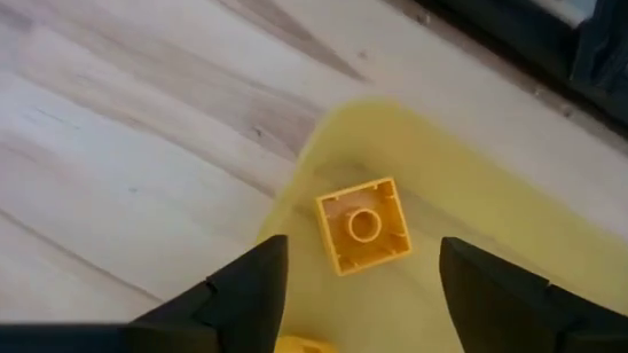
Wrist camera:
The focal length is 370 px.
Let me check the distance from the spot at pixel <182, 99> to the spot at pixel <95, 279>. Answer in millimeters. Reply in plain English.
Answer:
The distance of the spot at pixel <182, 99> from the spot at pixel <95, 279> is about 84mm.
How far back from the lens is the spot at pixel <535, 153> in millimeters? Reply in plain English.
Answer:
The distance from the camera to the spot at pixel <535, 153> is 182mm.
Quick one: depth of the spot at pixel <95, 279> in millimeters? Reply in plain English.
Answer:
The spot at pixel <95, 279> appears at a camera distance of 157mm.
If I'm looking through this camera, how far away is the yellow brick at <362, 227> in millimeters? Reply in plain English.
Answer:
Measured from the camera, the yellow brick at <362, 227> is 152mm away.
